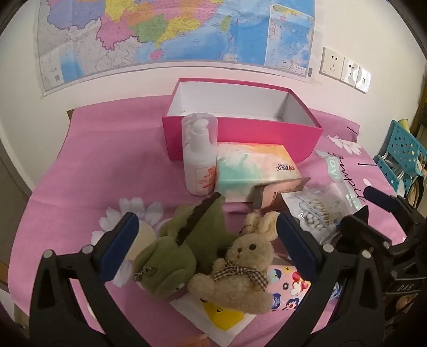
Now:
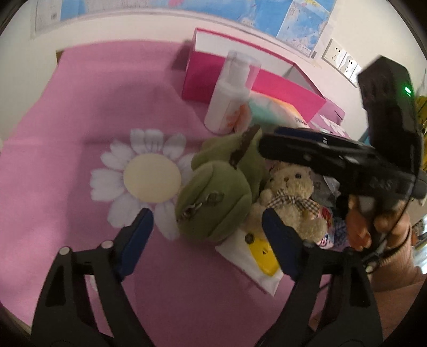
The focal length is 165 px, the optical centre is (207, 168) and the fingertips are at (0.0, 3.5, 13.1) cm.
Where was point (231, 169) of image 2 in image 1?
[172, 247]
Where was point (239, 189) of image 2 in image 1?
[174, 265]
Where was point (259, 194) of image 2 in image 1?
[213, 263]
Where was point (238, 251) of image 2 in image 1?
[191, 307]
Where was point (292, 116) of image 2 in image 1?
[275, 164]
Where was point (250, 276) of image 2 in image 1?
[201, 328]
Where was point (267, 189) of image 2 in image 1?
[220, 258]
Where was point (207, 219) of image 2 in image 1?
[149, 284]
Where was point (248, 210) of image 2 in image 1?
[183, 282]
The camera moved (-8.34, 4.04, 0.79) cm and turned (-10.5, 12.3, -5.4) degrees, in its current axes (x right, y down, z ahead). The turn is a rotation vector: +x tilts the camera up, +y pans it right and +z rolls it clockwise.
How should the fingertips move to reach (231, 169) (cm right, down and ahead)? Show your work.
Same point in image 1: (172, 247)
Lens distortion: large, but it mostly cancels out here
With the camera's turn undone = (172, 247) rotated by (10.5, -12.3, 5.4) degrees = (130, 212)
Parallax in x = 130 - 231 = -101 px
Pixels from centre = 130 - 207 = -77 px
Depth = (focal length * move right - pixels from centre * move ahead) / parallax = (165 * (-8.34) - (-77) * 0.79) / (-101) = (-1376.1 - (-60.83)) / (-101) = -1315.27 / (-101) = 13.0 cm
Right of the camera = (x - centre x) * depth / focal length = (231 - 207) * 13.0 / 165 = 1.9 cm
Down from the camera = (y - centre y) * depth / focal length = (169 - 168) * 13.0 / 165 = 0.1 cm
From the fingertips = (right, down, depth) - fingertips = (1.9, 0.1, 13.0) - (0.0, 3.5, 13.1) = (1.9, -3.4, -0.1) cm
Between the fingers? no
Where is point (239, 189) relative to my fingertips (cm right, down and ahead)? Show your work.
Same point in image 1: (174, 265)
Lens distortion: too large to triangulate
Depth ~ 11.6 cm
Right of the camera = (x - centre x) * depth / focal length = (239 - 207) * 11.6 / 165 = 2.2 cm
Down from the camera = (y - centre y) * depth / focal length = (189 - 168) * 11.6 / 165 = 1.5 cm
From the fingertips = (right, down, depth) - fingertips = (2.2, 1.5, 11.6) - (0.0, 3.5, 13.1) = (2.2, -2.0, -1.5) cm
Between the fingers? no
